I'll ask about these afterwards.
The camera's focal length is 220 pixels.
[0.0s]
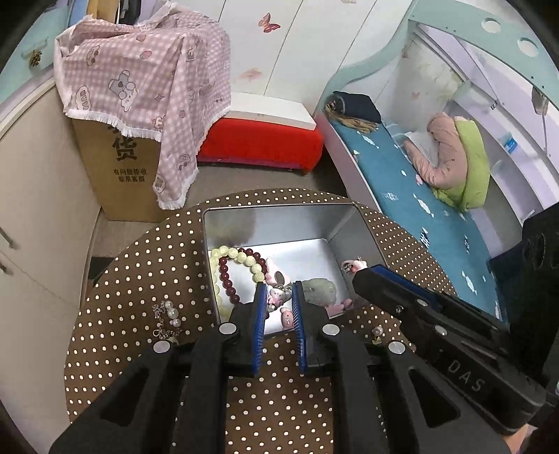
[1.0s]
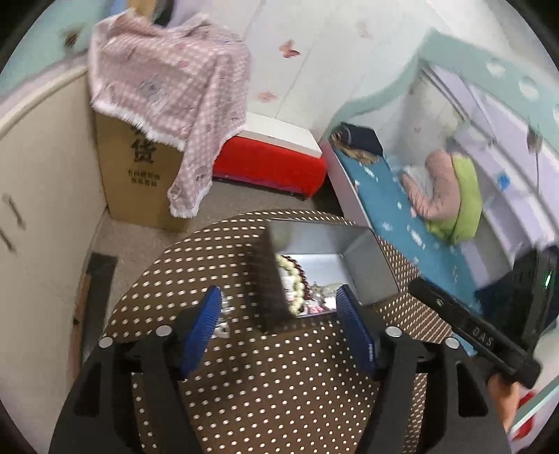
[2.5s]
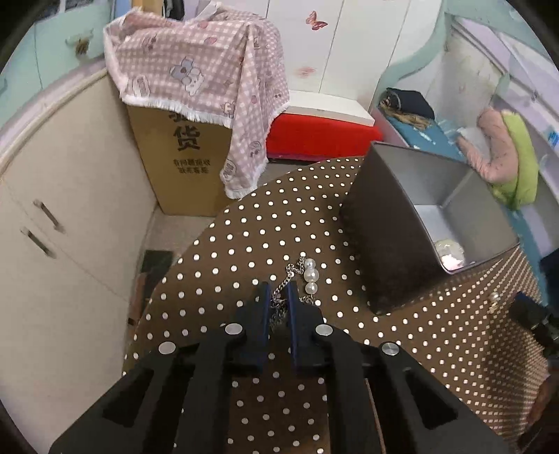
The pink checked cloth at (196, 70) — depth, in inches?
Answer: It's 16.8 in away.
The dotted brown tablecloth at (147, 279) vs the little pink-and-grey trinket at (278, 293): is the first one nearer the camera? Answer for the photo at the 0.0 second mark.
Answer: No.
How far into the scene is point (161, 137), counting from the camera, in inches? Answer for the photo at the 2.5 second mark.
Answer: Somewhere near 25.1 in.
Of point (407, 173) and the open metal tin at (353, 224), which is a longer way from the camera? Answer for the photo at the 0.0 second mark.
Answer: Point (407, 173), I'd say.
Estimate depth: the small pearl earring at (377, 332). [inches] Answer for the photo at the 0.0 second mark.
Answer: 8.0 in from the camera.
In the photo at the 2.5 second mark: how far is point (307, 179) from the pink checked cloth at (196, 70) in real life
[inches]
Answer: approx 20.6 in
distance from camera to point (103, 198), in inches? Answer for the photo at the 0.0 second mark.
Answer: 28.9 in.
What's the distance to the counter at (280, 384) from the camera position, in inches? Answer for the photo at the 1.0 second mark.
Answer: Looks like 6.7 in.
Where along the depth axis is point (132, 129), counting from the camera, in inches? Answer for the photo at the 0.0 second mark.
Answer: About 17.3 in.
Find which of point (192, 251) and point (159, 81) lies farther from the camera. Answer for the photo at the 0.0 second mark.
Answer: Point (159, 81), it's more distant.
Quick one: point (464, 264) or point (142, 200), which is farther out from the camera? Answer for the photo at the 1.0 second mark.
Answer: The farther one is point (464, 264).
